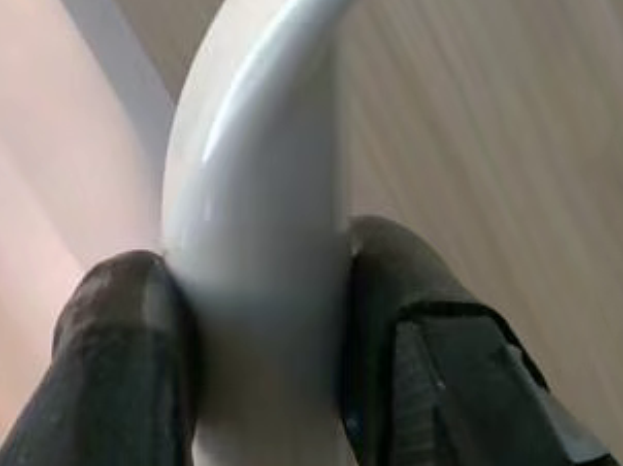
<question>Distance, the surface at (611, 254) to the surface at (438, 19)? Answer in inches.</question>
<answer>Roughly 11.0 inches in a straight line.</answer>
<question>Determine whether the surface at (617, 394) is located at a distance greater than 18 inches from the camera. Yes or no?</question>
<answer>yes</answer>
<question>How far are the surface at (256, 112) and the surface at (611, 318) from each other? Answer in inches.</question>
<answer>It's about 32.7 inches.</answer>
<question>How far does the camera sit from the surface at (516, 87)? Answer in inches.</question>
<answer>31.1 inches.</answer>
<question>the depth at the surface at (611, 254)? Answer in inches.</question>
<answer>33.0 inches or so.</answer>
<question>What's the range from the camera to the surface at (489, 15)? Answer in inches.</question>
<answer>The camera is 30.3 inches from the surface at (489, 15).</answer>
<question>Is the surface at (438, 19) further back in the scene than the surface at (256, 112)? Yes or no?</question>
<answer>yes</answer>
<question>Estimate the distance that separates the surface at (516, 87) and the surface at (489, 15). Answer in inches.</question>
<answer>Straight line: 2.7 inches.</answer>
